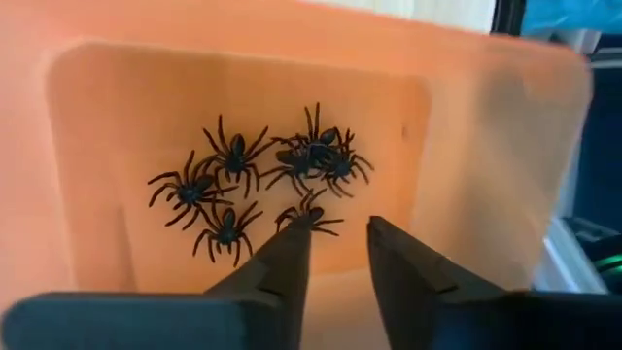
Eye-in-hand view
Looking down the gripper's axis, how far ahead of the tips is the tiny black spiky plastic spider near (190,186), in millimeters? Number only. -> 23
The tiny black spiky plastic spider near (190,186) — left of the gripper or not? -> yep
